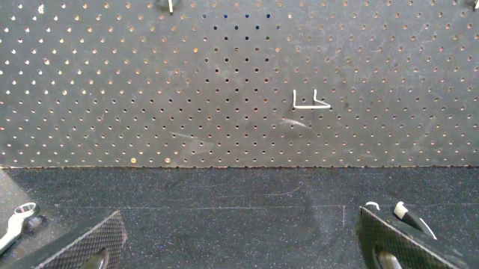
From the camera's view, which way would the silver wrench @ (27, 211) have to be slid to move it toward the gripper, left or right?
right
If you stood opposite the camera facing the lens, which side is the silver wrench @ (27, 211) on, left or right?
right
